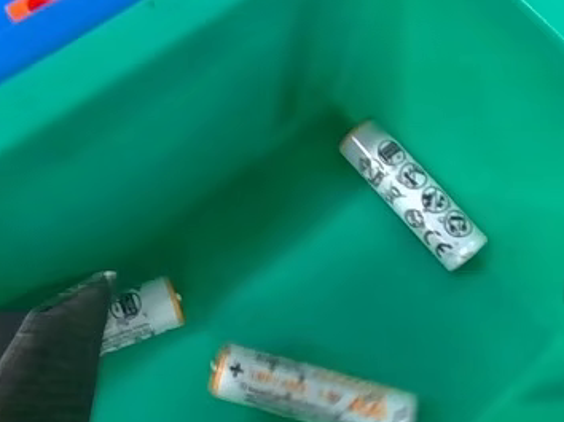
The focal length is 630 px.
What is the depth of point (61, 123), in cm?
11.2
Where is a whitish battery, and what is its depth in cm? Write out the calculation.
Pixel: (145, 312)
Endpoints: (127, 290), (145, 337)
Apparent span = √((145 - 127)² + (337 - 290)²) = 50 px
True span ≈ 1.5 cm
Distance = focal length · true span / apparent span = 630 · 1.5 / 50 = 18.9 cm
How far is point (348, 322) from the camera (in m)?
0.189
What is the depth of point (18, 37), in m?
0.123
